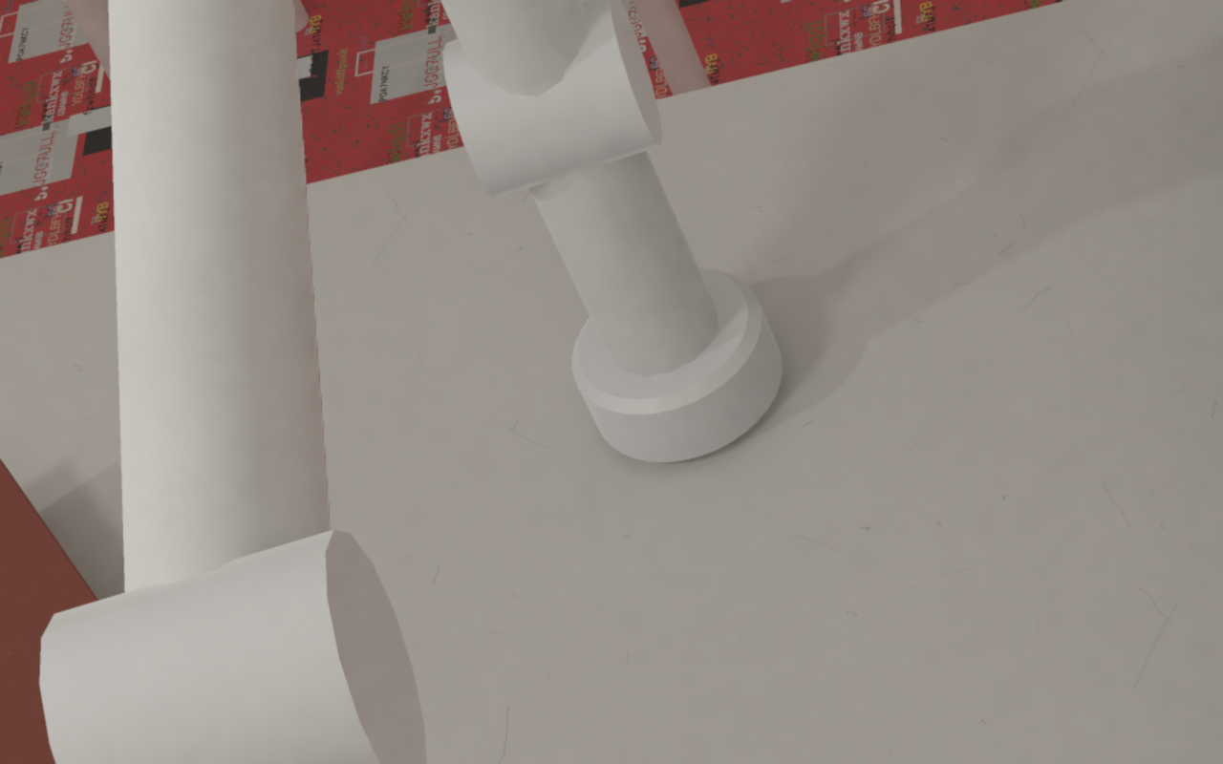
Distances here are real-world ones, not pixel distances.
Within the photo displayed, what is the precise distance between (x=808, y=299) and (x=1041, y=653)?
21.3 cm

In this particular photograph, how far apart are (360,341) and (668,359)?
0.578 ft

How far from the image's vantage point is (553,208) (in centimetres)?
133.7

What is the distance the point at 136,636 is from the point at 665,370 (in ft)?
2.134

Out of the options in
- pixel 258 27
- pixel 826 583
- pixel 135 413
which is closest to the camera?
pixel 135 413

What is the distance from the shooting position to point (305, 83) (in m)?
3.122

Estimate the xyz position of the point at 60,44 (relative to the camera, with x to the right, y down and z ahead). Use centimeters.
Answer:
(-48.0, -29.4, 327.5)

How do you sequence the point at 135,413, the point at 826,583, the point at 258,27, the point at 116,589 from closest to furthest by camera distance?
the point at 135,413, the point at 258,27, the point at 826,583, the point at 116,589

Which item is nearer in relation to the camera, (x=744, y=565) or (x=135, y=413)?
(x=135, y=413)

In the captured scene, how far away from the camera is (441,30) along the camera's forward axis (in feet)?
10.206

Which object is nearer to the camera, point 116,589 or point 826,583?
point 826,583

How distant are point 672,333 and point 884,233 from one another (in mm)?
120

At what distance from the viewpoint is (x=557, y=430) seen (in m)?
1.440

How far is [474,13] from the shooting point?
127.2 centimetres

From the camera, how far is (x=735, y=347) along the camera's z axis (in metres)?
1.388

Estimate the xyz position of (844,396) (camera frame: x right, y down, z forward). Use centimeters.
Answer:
(8.7, 0.6, 140.2)

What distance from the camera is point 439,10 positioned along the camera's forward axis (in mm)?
3130

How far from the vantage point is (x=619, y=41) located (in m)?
1.296

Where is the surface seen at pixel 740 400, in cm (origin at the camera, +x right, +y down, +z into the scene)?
(4.8, 0.7, 139.2)

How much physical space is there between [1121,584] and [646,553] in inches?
7.23

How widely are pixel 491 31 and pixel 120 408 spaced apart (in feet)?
1.590

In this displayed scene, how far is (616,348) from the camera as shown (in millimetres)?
1388
